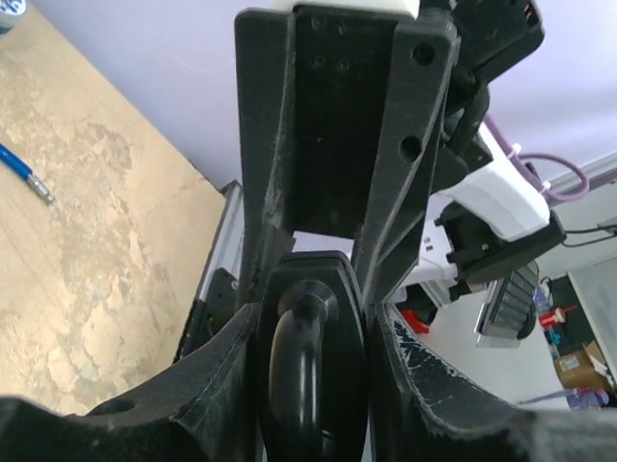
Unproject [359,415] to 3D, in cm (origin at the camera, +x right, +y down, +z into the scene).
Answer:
(0.4, 1.3, 3.3)

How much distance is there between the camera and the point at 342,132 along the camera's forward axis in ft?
0.656

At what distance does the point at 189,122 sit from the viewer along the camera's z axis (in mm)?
782

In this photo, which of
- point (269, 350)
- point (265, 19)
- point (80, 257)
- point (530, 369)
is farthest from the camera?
point (530, 369)

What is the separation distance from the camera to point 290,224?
21.4 centimetres

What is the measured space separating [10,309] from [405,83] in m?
0.442

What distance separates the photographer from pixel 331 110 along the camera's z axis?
0.196 m

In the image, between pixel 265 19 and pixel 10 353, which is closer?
pixel 265 19

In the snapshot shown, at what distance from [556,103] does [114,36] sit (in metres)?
0.666

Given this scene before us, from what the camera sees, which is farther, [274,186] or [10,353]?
[10,353]

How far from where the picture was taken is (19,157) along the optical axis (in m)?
0.534

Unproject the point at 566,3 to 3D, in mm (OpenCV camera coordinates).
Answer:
(345, -304, 602)

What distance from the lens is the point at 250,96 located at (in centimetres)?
18.2

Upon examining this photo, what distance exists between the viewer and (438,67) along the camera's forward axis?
6.44 inches

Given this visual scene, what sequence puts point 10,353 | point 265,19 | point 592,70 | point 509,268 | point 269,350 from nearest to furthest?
point 269,350 < point 265,19 < point 10,353 < point 509,268 < point 592,70

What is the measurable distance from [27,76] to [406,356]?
2.098 feet

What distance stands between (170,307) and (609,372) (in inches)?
115.85

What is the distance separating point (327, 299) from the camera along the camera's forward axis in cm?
10.4

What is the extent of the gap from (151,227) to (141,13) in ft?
0.976

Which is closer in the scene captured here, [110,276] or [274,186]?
[274,186]

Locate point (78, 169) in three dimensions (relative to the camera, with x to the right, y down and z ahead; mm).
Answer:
(-274, -74, 591)

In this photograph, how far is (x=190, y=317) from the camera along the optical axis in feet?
2.111

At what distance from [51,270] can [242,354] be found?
478 mm
